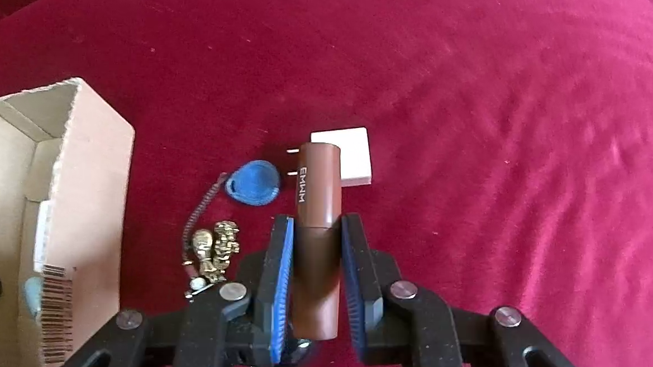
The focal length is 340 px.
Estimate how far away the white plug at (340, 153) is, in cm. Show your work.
True span ~ 3.0 cm
Edges: (338, 130), (344, 186)
Span in the image = sqrt((344 - 338)**2 + (186 - 130)**2) = 56 px
Distance from the camera = focal length * true span / span in the image = 340 * 3.0 / 56 = 18.2 cm
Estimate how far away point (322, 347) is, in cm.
16.2
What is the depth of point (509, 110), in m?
0.203
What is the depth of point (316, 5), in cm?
25.4
